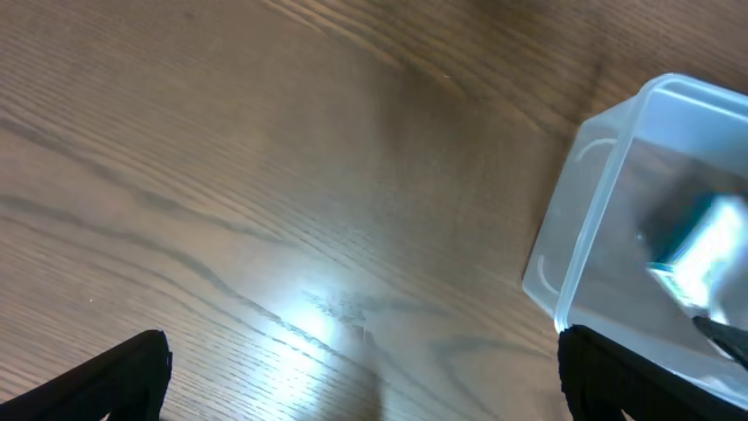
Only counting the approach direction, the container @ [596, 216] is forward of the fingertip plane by 14.3 centimetres.
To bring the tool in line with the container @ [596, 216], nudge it right.
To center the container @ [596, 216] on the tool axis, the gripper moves 14.0 centimetres right and 3.7 centimetres down.
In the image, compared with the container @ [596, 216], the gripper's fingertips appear lower.
